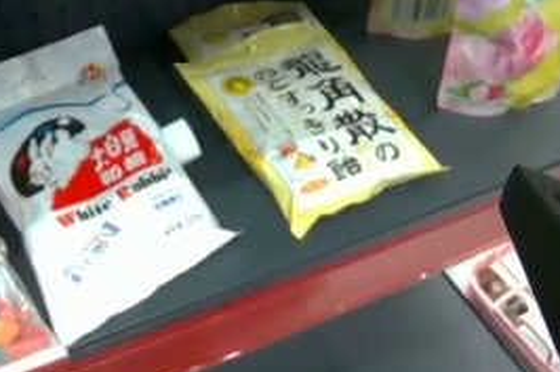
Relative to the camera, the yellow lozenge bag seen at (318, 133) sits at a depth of 0.516m.
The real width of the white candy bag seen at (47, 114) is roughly 0.121m.
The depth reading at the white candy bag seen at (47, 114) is 0.501m.
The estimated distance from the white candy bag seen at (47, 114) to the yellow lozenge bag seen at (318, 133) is 0.200m.
